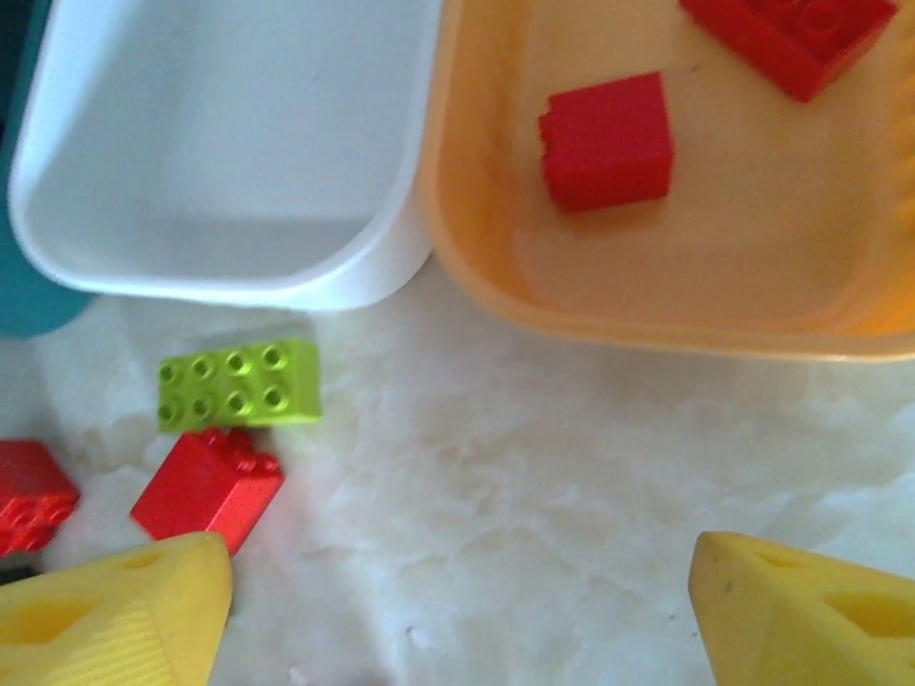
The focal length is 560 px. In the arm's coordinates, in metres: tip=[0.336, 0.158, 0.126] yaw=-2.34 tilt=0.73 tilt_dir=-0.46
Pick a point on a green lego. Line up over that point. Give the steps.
Green lego: pixel (262, 385)
Going straight down, the gripper lands at: (543, 518)
Gap right in the picture ≈ -0.104 m
Gap up in the picture ≈ 0.050 m
Picture right, in the arm's axes = (cos(yaw), sin(yaw)) = (cos(-2.34), sin(-2.34)) = (-0.696, -0.718)
Picture up, in the arm's axes = (-sin(yaw), cos(yaw)) = (0.718, -0.696)
Move = gap right × picture right + gap up × picture up = -0.104 × (-0.696, -0.718) + 0.050 × (0.718, -0.696) = (0.108, 0.040) m
Goal = tip + move = (0.336, 0.158) + (0.108, 0.040) = (0.444, 0.198) m
Distance to move = √(0.108² + 0.040²) = 0.115 m
Lined up to begin with (within 0.02 m)? 0.115 ≥ 0.02, so no
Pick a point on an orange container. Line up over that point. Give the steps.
Orange container: pixel (777, 250)
Going straight down, the gripper lands at: (543, 518)
Gap right in the picture ≈ 0.087 m
Gap up in the picture ≈ 0.091 m
Picture right, in the arm's axes = (cos(yaw), sin(yaw)) = (cos(-2.34), sin(-2.34)) = (-0.696, -0.718)
Picture up, in the arm's axes = (-sin(yaw), cos(yaw)) = (0.718, -0.696)
Move = gap right × picture right + gap up × picture up = 0.087 × (-0.696, -0.718) + 0.091 × (0.718, -0.696) = (0.005, -0.126) m
Goal = tip + move = (0.336, 0.158) + (0.005, -0.126) = (0.341, 0.032) m
Distance to move = √(0.005² + (-0.126)²) = 0.126 m
Lined up to begin with (within 0.02 m)? 0.126 ≥ 0.02, so no
